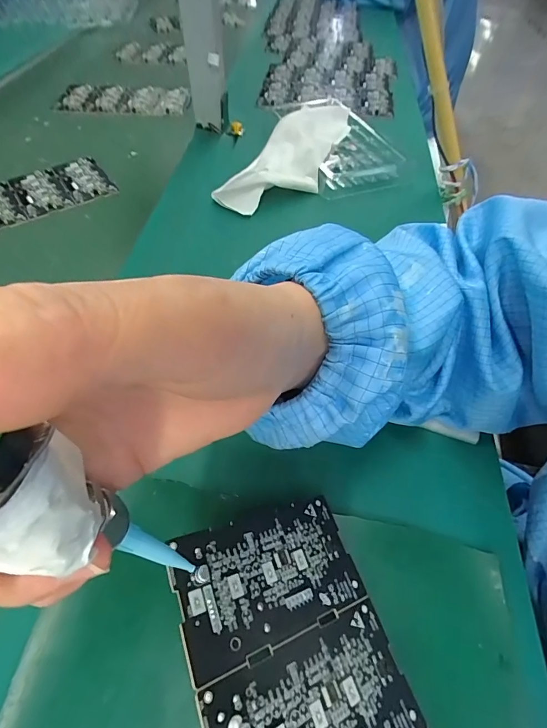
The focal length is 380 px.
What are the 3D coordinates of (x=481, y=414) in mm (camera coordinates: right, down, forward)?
(137, 34, 253)

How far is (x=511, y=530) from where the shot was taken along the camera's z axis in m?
0.25

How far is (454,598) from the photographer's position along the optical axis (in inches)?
8.69

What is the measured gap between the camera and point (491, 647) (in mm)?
209

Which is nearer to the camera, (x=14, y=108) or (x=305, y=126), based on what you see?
(x=305, y=126)

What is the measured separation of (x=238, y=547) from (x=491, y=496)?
0.18m

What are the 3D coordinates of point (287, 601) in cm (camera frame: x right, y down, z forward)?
(0.7, 11.4, 18.3)

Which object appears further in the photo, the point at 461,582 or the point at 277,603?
the point at 461,582

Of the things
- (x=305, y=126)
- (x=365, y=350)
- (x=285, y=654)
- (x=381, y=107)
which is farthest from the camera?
(x=381, y=107)

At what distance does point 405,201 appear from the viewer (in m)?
0.50

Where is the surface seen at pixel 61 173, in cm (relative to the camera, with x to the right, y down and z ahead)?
(-28.5, -25.6, 51.5)

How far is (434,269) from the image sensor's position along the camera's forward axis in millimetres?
222

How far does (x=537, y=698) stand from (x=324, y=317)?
0.23 meters

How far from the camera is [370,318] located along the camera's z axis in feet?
0.45

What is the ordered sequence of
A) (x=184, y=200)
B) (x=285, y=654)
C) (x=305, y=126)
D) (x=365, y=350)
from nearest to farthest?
1. (x=365, y=350)
2. (x=285, y=654)
3. (x=184, y=200)
4. (x=305, y=126)

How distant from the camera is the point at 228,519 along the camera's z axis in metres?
0.20

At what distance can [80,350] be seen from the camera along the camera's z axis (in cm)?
5.5

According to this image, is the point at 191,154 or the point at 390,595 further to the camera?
the point at 191,154

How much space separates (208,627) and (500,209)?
0.29m

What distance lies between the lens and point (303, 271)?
5.58 inches

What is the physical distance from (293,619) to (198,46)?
0.60m

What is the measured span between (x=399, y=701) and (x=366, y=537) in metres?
0.08

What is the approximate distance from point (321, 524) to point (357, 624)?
0.05m
